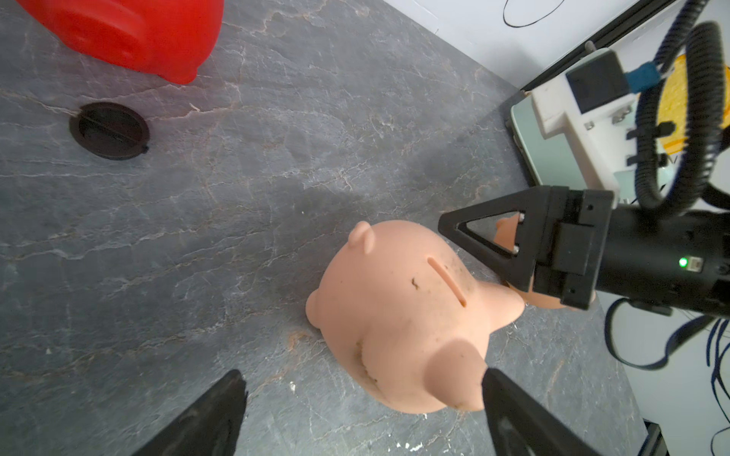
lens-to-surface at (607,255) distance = 155 mm
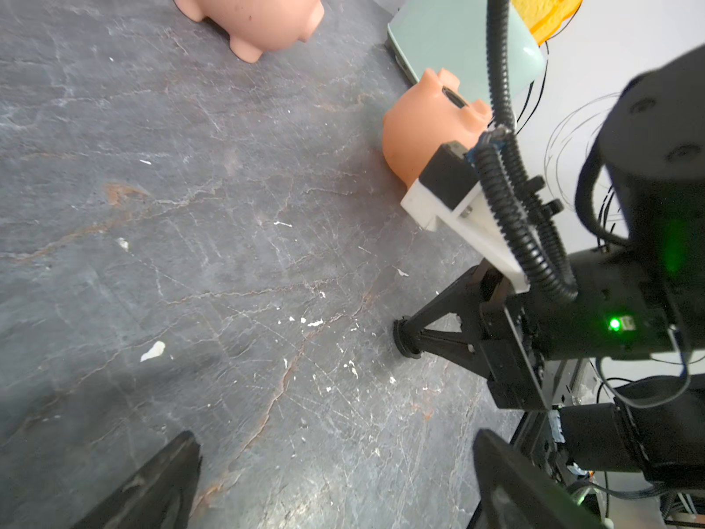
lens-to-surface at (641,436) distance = 304 mm
